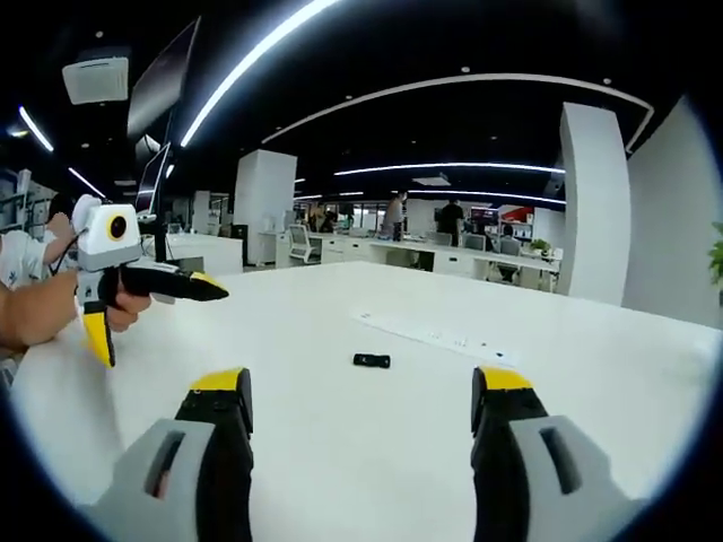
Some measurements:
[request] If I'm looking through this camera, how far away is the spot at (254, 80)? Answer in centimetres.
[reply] 207.0cm
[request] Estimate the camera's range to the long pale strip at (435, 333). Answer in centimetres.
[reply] 34.4cm
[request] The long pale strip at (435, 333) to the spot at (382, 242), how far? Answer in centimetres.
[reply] 265.2cm
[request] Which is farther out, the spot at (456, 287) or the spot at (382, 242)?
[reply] The spot at (382, 242)
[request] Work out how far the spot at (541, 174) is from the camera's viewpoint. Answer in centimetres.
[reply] 349.5cm
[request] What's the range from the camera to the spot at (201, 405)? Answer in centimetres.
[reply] 6.6cm
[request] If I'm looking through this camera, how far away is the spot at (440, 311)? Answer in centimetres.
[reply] 45.0cm
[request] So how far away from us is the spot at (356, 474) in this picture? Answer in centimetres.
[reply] 11.1cm
